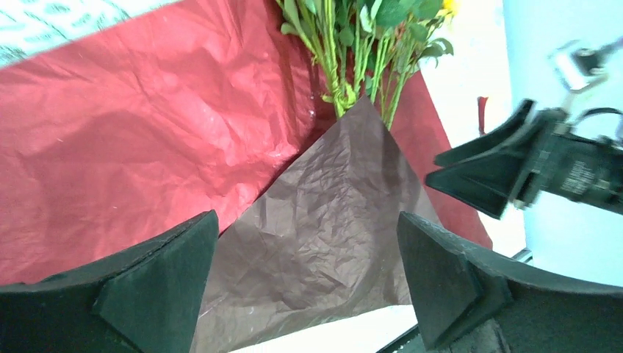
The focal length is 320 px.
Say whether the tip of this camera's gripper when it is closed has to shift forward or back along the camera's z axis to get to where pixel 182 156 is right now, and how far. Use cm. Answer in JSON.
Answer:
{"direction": "forward", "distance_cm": 12.5}

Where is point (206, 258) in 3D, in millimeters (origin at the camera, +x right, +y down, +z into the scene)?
(-45, 33, 134)

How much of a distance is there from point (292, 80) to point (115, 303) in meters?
0.31

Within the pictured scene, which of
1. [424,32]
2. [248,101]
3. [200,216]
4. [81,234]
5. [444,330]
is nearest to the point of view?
[444,330]

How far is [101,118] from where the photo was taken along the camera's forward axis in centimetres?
23.9

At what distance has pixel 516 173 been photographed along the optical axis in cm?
27.3

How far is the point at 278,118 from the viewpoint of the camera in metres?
0.33

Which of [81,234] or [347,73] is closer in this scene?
[81,234]

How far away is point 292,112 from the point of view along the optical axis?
0.34 meters

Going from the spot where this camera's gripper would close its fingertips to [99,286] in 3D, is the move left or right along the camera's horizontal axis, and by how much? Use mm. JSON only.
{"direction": "left", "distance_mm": 44}

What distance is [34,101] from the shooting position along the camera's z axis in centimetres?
21.6

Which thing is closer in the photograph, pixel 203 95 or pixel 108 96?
pixel 108 96

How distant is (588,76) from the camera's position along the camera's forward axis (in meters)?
0.26

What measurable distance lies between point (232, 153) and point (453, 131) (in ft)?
1.36

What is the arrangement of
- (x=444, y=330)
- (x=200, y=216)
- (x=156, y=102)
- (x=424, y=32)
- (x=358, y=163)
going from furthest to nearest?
(x=424, y=32)
(x=358, y=163)
(x=156, y=102)
(x=200, y=216)
(x=444, y=330)

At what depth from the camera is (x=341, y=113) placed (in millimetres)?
339

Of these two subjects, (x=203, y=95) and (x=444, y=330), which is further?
(x=203, y=95)

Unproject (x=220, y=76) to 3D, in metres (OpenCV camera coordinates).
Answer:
(-0.087, -0.098, 0.297)

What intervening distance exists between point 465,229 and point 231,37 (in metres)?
0.48

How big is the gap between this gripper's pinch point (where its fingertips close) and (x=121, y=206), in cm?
17.6

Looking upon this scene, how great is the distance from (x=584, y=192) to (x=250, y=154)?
28.8 cm

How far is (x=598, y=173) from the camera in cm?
24.3

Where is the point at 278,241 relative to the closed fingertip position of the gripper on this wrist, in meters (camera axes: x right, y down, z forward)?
(-0.034, 0.044, 0.173)

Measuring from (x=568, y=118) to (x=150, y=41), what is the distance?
354 millimetres

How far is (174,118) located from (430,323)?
0.25 metres

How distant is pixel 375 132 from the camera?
14.17 inches

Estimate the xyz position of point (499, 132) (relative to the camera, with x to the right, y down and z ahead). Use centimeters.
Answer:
(21.2, -5.4, 35.8)
